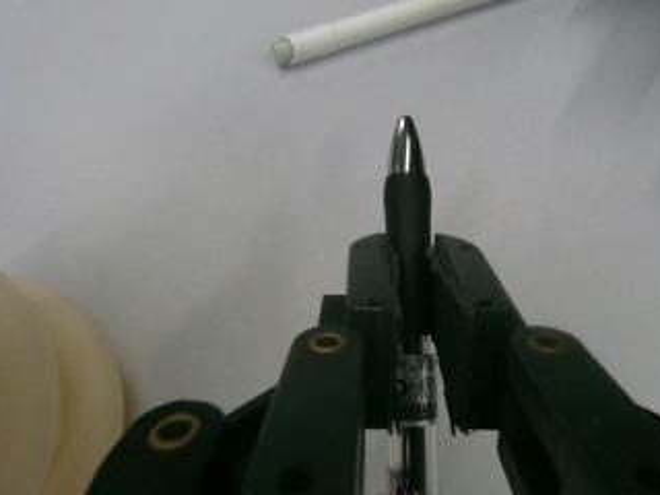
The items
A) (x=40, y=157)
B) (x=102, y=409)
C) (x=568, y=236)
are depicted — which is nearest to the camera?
(x=102, y=409)

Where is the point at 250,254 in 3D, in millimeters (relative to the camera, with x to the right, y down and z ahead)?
(-30, 3, 174)

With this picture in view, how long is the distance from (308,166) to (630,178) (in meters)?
0.134

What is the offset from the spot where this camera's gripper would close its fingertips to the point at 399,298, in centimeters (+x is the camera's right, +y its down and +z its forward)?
(-0.4, 0.3, -1.8)

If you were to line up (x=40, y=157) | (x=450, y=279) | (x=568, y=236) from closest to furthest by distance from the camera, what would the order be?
(x=450, y=279) → (x=568, y=236) → (x=40, y=157)

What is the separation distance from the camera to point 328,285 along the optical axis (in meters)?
0.167

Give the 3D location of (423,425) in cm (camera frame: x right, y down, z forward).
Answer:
(1.9, 3.6, 8.9)

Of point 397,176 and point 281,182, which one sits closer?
point 397,176

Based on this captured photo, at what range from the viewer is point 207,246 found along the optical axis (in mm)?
176

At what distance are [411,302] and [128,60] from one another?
0.189 m

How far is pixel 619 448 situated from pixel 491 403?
2.9cm

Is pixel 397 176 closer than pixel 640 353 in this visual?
Yes

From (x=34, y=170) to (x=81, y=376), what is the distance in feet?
0.342

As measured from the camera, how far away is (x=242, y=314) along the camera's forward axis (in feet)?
0.542

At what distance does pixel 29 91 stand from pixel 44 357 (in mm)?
147

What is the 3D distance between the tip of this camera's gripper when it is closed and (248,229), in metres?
0.084

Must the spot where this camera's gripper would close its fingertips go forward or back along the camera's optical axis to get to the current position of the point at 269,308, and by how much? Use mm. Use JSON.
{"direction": "forward", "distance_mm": 53}

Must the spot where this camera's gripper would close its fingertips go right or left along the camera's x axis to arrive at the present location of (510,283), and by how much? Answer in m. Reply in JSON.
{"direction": "right", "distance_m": 0.049}

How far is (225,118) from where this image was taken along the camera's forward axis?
0.198m

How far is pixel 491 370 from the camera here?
7.4cm

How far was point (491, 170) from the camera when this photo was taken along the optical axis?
182 mm

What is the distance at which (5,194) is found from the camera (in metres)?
0.189

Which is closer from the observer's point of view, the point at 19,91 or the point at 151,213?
the point at 151,213

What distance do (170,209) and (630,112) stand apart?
0.202m

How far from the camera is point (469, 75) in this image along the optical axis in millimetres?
201

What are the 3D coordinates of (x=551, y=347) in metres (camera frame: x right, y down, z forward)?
(0.035, 0.016, 0.067)

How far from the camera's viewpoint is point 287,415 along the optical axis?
56 mm
